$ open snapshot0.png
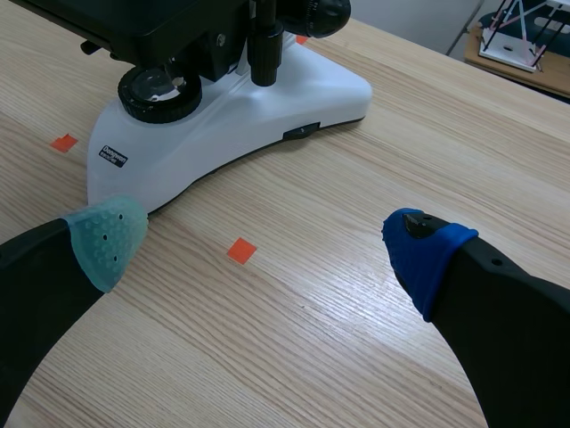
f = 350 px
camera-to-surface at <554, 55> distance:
97.7 cm.
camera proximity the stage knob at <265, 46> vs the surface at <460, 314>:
The surface at <460, 314>.
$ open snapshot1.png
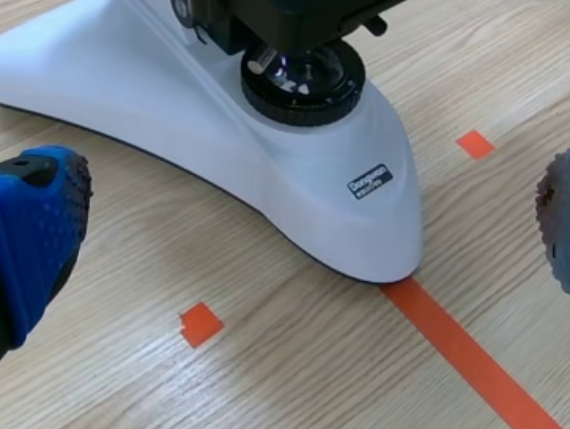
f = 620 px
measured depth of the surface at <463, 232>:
36.9 cm.
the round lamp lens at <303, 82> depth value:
30.3 cm.
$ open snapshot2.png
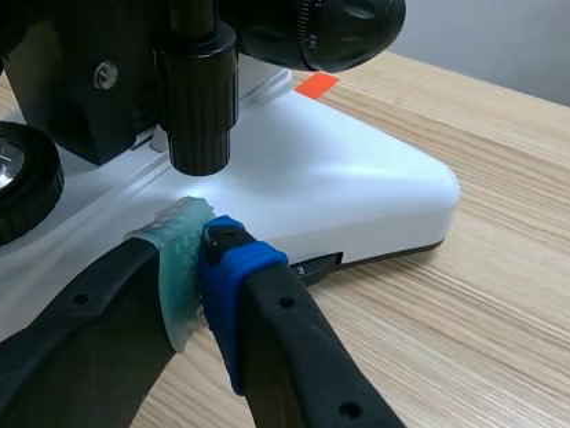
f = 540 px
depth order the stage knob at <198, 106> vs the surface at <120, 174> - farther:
The surface at <120, 174>.
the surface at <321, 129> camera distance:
26.4 cm.
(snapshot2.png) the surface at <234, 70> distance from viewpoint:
16.5 cm.
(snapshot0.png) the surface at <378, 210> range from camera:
33.6 cm.
